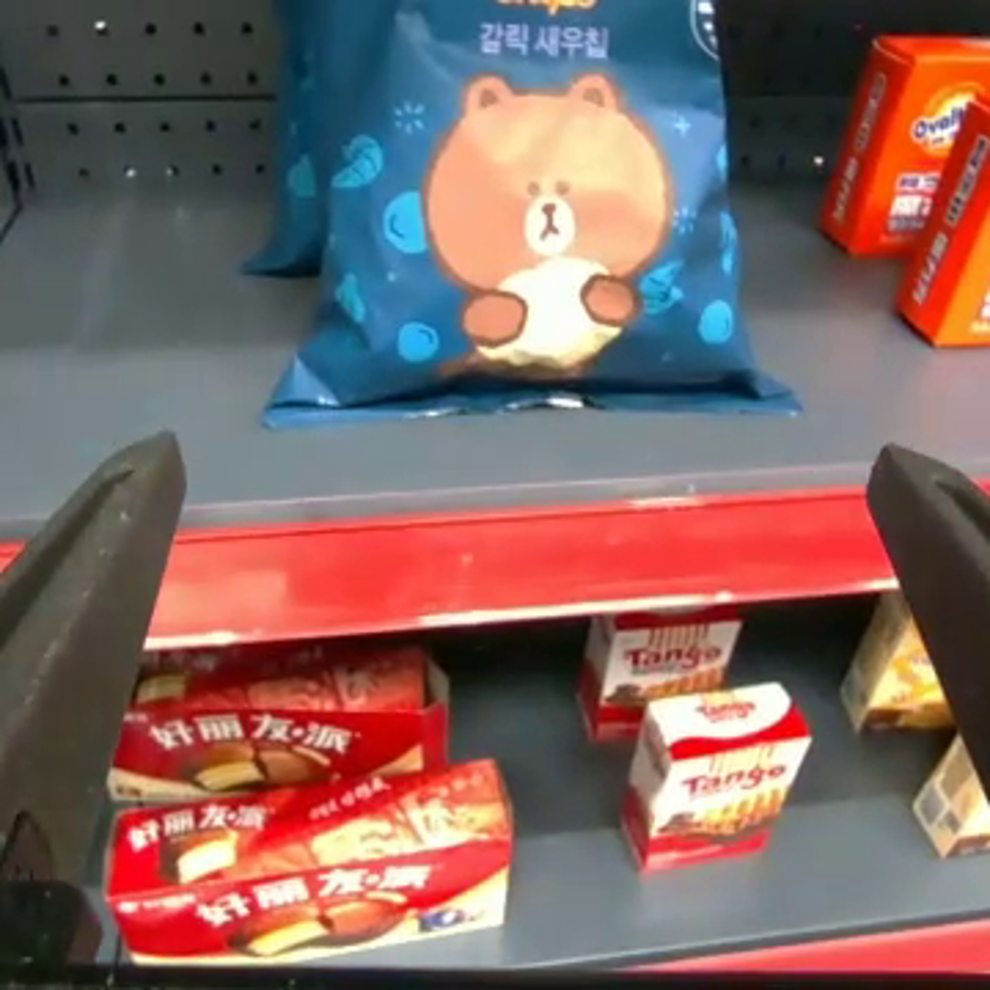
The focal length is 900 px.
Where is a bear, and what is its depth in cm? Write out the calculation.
Pixel: (548, 188)
Edges: (548, 92), (548, 375)
Size in pixels = 375 - 92 = 283 px
True size ≈ 9.4 cm
Depth = focal length · true size / size in pixels = 900 · 9.4 / 283 = 29.9 cm
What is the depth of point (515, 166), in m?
0.295
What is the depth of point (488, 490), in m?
0.311
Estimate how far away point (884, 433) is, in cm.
34.5
